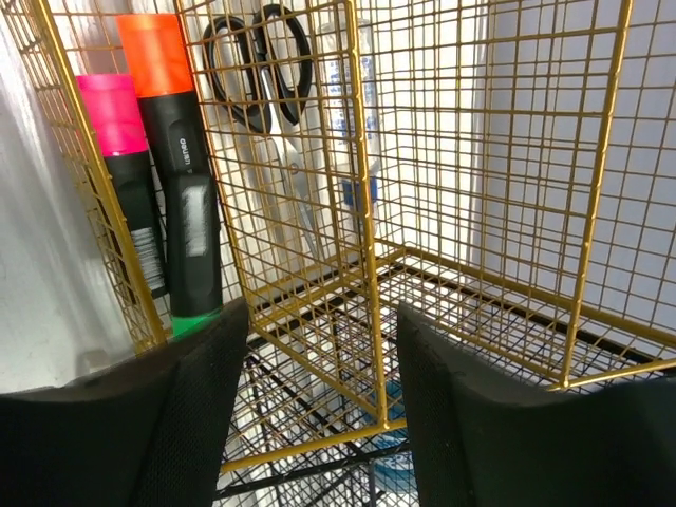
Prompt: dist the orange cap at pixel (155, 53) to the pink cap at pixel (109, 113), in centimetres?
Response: 3.2

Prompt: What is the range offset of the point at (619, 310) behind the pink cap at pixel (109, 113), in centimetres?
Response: 22.6

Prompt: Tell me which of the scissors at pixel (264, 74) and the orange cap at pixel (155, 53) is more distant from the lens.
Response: scissors

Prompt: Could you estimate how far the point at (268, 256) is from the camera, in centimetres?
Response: 29.9

